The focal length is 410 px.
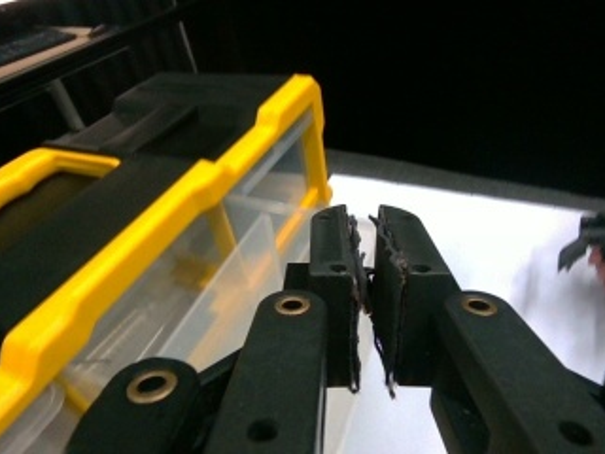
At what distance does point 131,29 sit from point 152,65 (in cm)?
69.4

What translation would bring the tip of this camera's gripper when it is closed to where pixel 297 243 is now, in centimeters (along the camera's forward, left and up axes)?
(13.2, 1.8, -0.2)

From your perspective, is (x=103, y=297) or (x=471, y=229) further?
(x=471, y=229)

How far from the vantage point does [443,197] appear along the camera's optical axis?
67.2 centimetres

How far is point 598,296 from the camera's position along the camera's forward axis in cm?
49.0

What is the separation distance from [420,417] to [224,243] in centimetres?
28.8

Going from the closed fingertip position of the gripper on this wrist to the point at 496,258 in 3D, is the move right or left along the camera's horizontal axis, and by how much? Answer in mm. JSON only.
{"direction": "right", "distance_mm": 255}

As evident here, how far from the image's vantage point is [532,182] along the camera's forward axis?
1518 millimetres

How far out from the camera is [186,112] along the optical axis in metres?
0.30

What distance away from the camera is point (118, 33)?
1.26 meters

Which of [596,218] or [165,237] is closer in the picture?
[165,237]

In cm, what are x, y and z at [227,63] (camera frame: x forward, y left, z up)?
(179.8, 32.2, 71.0)

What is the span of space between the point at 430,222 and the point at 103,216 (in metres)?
0.52

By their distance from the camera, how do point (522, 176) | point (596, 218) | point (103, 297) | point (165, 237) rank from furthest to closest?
point (522, 176)
point (596, 218)
point (165, 237)
point (103, 297)

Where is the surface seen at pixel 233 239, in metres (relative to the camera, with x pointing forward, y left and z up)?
(0.271, 0.045, -0.008)

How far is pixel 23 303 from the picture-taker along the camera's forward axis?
17.0cm

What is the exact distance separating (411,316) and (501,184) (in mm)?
1714

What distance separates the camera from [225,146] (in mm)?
263

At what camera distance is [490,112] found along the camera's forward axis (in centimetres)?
141.5

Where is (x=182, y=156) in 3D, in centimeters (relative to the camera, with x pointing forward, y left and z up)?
(25.3, 7.3, 4.3)

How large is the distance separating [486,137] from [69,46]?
1.39 meters

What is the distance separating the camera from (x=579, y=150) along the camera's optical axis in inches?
53.40

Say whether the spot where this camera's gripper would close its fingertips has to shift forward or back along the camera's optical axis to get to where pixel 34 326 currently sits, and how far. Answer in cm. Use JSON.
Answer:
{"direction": "forward", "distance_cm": 4.6}

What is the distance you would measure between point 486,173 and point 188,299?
1533 mm

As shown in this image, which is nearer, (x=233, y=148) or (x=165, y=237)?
(x=165, y=237)

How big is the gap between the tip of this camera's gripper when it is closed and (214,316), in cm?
11.7

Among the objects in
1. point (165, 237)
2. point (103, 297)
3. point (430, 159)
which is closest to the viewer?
point (103, 297)
